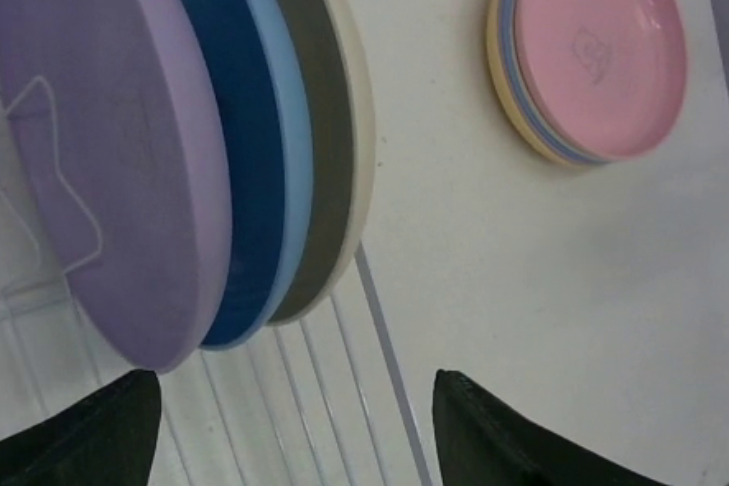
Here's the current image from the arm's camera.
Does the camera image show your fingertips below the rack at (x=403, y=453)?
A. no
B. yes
A
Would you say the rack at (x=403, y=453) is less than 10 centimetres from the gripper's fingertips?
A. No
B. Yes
A
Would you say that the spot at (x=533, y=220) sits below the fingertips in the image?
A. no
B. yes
A
